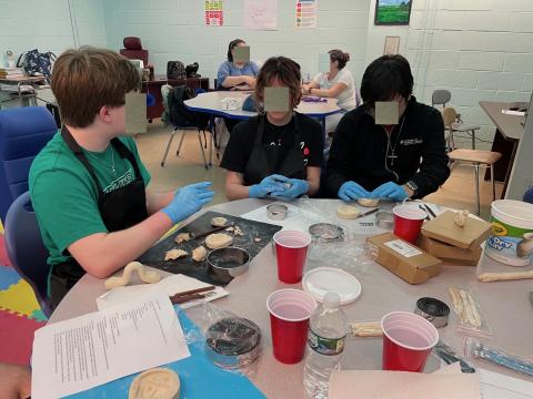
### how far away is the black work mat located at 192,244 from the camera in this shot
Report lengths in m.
1.278 m or so.

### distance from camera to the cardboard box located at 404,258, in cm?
That's 114.2 cm.

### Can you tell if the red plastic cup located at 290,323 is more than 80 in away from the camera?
No

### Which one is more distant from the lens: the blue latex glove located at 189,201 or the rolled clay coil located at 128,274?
The blue latex glove is the farther one.

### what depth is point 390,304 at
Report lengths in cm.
107.2 cm from the camera.

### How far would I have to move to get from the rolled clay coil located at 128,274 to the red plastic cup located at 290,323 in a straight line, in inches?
15.5 in

